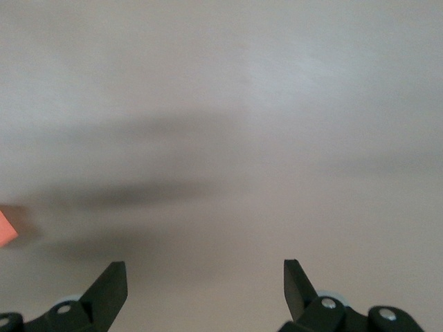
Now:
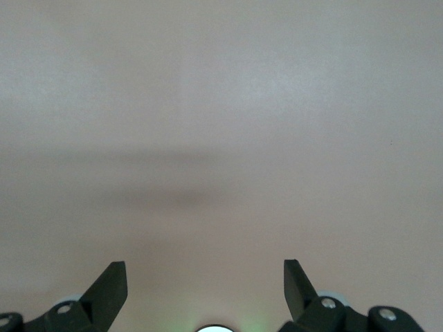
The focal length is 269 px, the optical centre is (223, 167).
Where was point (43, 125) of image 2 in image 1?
[56, 200]
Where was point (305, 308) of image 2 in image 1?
on the gripper
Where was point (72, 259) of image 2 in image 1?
out of view
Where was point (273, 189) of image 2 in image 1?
[378, 252]
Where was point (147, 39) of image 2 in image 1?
[195, 67]
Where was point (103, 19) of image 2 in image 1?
[127, 45]
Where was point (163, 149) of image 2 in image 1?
[227, 215]
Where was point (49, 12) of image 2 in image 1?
[46, 42]
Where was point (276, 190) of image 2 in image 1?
[383, 253]
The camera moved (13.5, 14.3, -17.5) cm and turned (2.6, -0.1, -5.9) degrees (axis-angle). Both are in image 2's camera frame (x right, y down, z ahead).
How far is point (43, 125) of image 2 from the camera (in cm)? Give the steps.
Match in image 1: (56, 200)
Lens distortion: small
Without the rotation = (56, 200) rotated by (-2.6, 0.1, 5.9) degrees = (53, 195)
Parallax in y = 195 - 125 = 70 px
Pixels from centre = 195 - 167 = 28 px
Depth = (focal length · move down - pixels from centre · move ahead) / parallax = (269 · 14.3 - 28 · (-17.5)) / 70 = (3846.7 - (-490)) / 70 = 4336.7 / 70 = 62.0 cm
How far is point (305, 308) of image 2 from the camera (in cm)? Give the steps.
Match in image 1: it moves with the camera, so can't triangulate
Depth ≈ 11.3 cm
